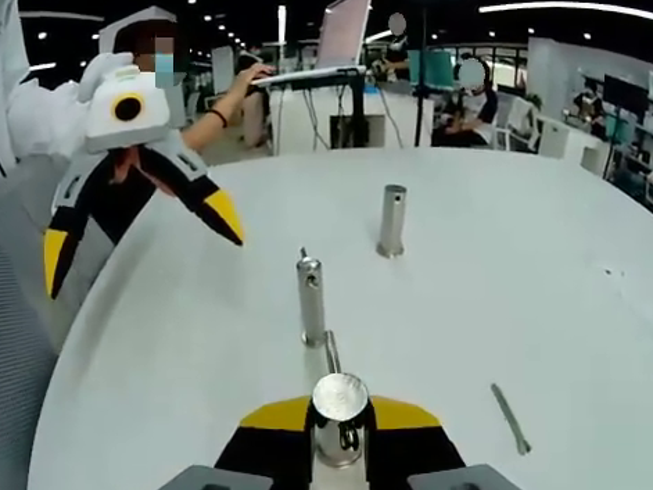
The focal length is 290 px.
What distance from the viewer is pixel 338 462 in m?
0.117

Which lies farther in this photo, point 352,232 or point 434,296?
point 352,232

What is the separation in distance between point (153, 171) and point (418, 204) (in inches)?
12.16

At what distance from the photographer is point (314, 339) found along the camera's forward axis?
0.599 ft

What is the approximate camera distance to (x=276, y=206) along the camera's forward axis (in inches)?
14.61

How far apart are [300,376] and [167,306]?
13.6 centimetres

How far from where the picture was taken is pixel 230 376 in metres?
0.166

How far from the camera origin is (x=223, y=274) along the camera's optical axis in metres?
0.257

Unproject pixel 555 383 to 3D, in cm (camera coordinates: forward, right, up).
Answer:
(13.9, 15.9, -9.1)

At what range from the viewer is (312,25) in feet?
13.357

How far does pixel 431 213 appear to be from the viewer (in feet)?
1.133

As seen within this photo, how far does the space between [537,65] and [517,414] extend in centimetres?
598.9

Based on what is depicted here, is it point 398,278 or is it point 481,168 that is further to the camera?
point 481,168

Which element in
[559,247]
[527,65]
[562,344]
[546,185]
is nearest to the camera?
[562,344]

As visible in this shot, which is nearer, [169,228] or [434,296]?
[434,296]

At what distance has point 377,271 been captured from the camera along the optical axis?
0.253 meters

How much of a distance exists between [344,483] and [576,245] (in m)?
0.386

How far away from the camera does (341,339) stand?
0.628 ft

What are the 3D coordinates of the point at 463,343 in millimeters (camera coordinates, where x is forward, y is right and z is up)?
(181, 96, -67)

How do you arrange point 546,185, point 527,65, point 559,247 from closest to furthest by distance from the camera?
point 559,247, point 546,185, point 527,65

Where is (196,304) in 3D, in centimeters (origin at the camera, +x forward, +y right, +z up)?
(22.2, -10.8, -4.8)

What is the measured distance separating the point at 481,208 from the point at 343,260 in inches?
8.87

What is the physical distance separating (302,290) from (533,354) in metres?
0.172
